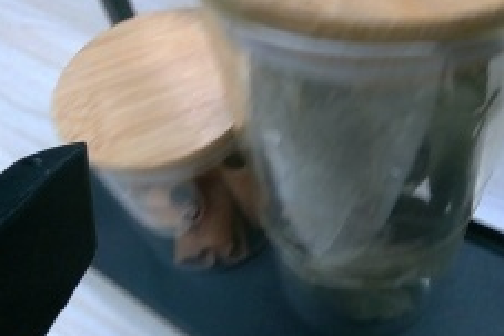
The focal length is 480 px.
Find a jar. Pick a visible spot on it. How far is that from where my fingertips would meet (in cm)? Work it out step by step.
Where the fingertips would meet: at (308, 166), depth ≈ 11.2 cm
Jar: at (138, 101), depth ≈ 14.5 cm
Forward = object depth - fingertip depth = 14.5 - 11.2 = 3.3 cm
Right of the fingertips ≈ -4.8 cm
Down from the fingertips ≈ -1.7 cm
Straight-line distance = sqrt(forward^2 + right^2 + down^2) = sqrt(3.3^2 + (-4.8)^2 + (-1.7)^2) = 6.1 cm
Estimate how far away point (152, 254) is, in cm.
21.1
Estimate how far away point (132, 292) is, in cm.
20.5
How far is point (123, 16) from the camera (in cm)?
22.8
